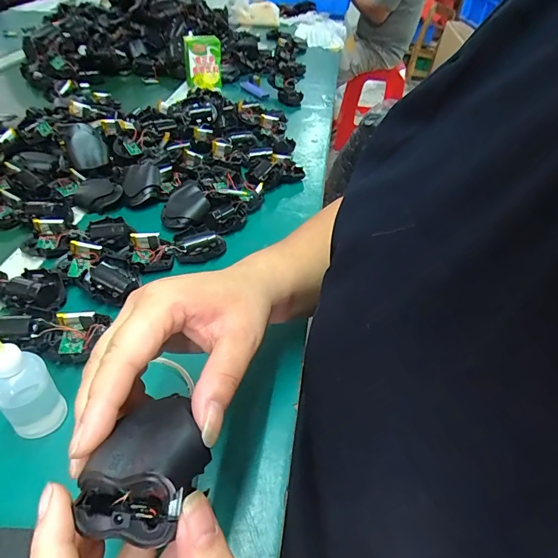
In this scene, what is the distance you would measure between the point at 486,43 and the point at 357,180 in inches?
3.80

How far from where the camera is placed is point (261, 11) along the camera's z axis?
1.30 meters

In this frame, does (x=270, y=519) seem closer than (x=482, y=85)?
No

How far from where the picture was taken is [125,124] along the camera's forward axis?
629 millimetres

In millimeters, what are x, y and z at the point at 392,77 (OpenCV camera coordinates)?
(554, -983, 1921)

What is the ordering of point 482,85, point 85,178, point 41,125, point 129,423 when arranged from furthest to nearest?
point 41,125
point 85,178
point 482,85
point 129,423

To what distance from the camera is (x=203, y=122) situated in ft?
2.26

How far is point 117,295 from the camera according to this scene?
1.295 ft

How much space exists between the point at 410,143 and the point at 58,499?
25.2cm

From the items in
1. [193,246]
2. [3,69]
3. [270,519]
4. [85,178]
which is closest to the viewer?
[270,519]

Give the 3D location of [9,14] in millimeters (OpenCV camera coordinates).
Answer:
(-710, -699, 1039)

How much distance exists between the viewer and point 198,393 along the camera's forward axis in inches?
7.63

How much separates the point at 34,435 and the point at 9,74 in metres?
0.82

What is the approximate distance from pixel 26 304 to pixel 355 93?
204.0 cm

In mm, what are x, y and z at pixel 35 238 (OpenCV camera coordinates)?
(-283, -48, 458)

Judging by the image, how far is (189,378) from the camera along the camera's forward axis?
0.34 metres

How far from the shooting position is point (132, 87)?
892 mm

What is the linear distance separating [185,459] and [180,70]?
979mm

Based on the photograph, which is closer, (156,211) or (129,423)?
(129,423)

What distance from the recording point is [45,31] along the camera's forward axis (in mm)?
841

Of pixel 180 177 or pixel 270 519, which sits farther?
pixel 180 177

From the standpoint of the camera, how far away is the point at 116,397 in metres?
0.18

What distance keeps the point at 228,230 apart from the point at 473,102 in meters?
0.34
